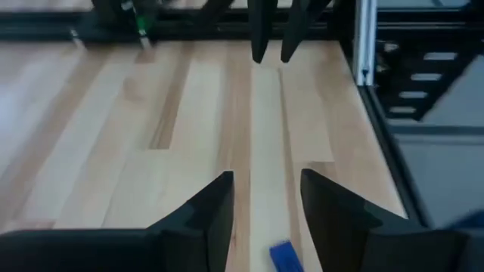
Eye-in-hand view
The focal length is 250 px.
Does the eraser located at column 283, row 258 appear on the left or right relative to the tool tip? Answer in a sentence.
Relative to the gripper, the eraser located at column 283, row 258 is on the right.
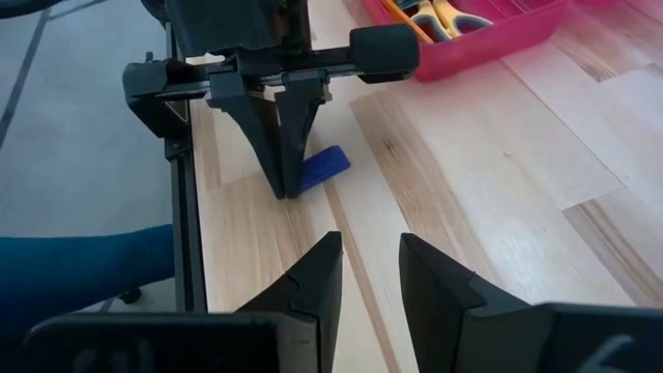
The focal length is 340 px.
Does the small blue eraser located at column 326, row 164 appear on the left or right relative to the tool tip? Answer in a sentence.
Relative to the gripper, the small blue eraser located at column 326, row 164 is on the left.
